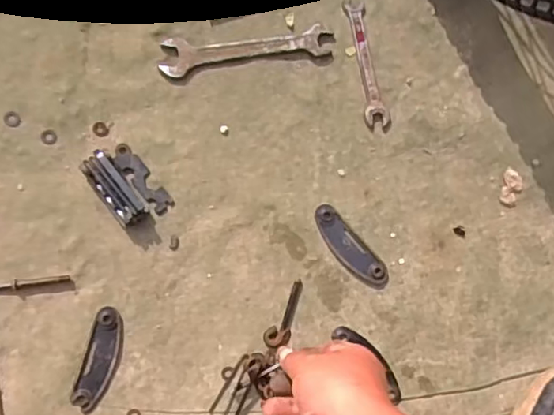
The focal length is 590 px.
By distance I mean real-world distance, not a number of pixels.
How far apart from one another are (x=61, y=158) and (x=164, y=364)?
0.192 m

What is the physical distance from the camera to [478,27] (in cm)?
55.1

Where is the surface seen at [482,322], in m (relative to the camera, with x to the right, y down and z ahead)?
(0.188, 0.106, 0.552)

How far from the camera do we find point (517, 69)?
56.4 cm

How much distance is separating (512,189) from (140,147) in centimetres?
34.1

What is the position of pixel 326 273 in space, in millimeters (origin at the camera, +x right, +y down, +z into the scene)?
(44, 58, 524)

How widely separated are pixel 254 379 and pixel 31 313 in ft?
0.633

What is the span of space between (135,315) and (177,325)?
36mm

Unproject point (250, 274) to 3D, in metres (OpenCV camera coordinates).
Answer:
(-0.023, 0.058, 0.512)

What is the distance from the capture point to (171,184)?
499 mm

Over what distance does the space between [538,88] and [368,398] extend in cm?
35.1

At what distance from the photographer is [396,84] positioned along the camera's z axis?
0.533m

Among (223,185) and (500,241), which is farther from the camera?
(500,241)

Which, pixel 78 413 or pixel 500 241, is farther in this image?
pixel 500 241

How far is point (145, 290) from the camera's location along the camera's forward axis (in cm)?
49.5

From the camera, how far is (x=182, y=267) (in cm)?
50.1

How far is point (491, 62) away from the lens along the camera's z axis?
0.556 metres

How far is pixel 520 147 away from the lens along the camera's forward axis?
1.828 ft

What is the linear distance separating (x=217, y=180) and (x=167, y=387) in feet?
0.595

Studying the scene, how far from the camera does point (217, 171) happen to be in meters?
0.506

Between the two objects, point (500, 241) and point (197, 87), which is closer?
point (197, 87)
